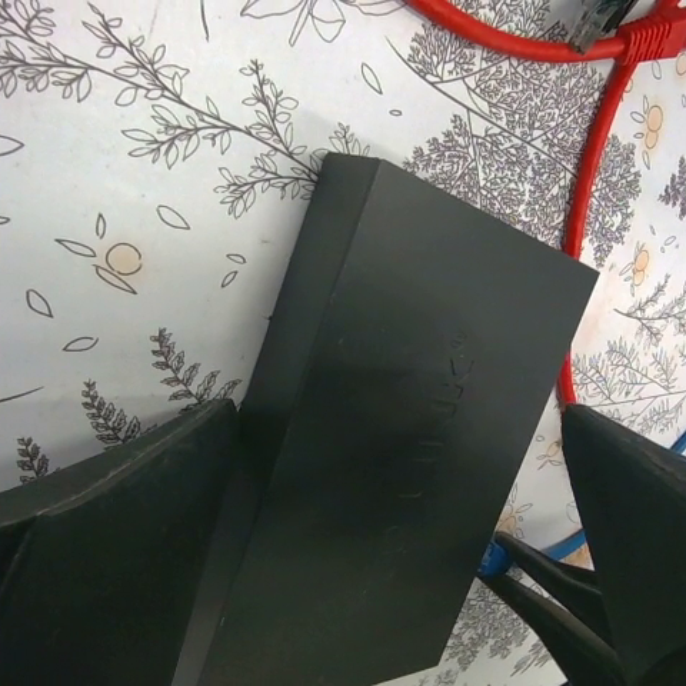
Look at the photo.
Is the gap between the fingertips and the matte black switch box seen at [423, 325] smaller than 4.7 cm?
Yes
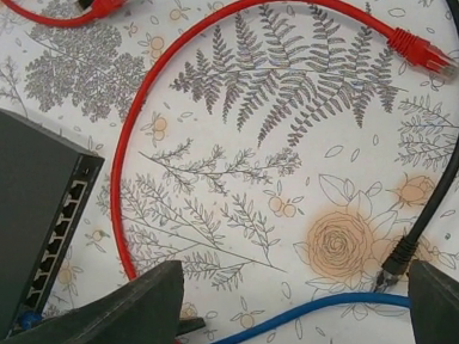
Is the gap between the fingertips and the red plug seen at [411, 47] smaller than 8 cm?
No
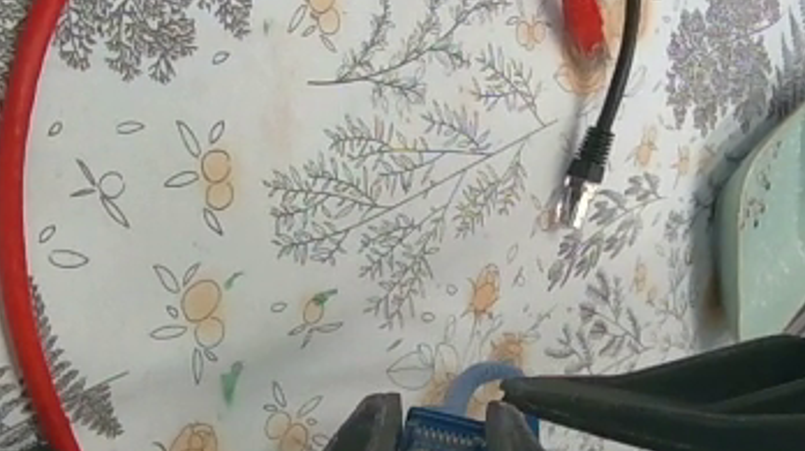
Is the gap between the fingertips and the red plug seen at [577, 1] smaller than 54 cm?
Yes
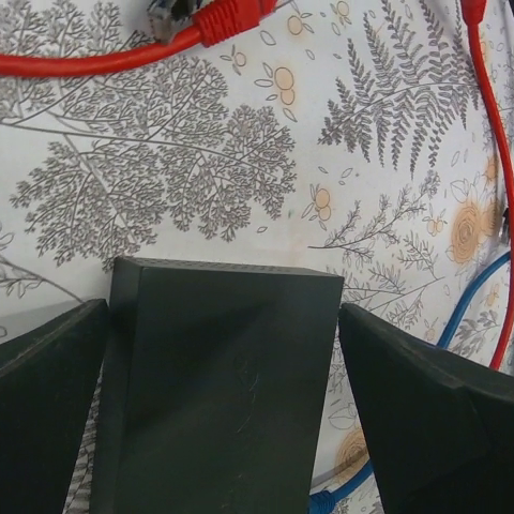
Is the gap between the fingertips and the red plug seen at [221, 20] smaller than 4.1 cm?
No
